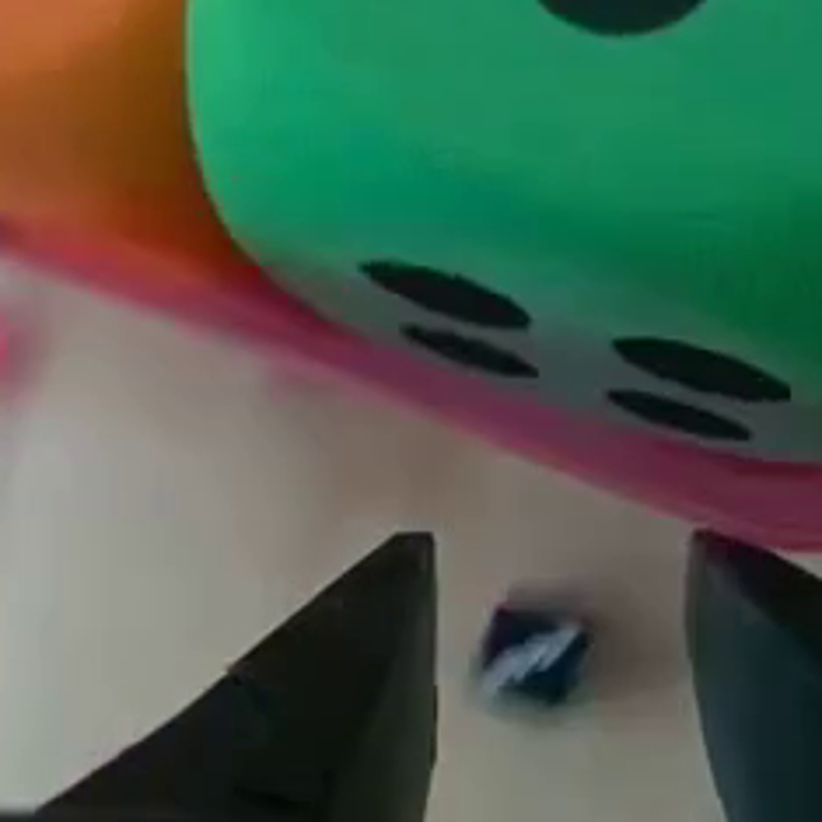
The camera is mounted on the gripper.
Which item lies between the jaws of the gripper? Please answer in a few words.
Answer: A small dark blue object
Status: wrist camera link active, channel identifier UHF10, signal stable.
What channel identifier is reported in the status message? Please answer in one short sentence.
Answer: The reported channel identifier is UHF10.
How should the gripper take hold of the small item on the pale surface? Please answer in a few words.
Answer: Centre the jaws, then close gently
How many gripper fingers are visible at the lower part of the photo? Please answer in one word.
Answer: Two
